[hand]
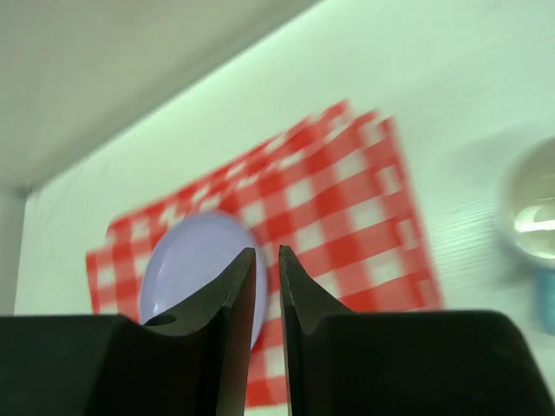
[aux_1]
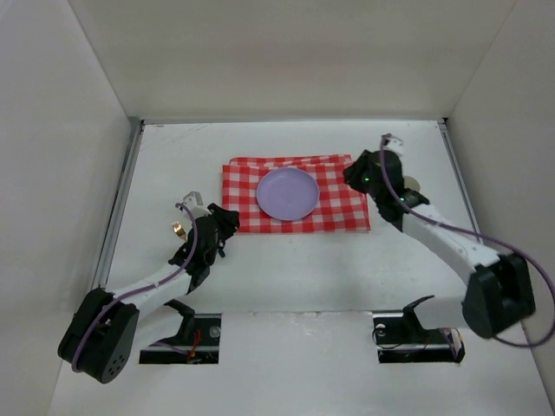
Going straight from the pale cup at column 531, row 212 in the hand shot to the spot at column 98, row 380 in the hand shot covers 0.327 metres.
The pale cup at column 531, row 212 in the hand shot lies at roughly 0.273 metres from the camera.
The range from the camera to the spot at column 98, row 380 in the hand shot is 0.031 metres.
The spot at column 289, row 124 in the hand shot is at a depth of 0.424 metres.
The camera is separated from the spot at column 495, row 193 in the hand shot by 0.295 metres.
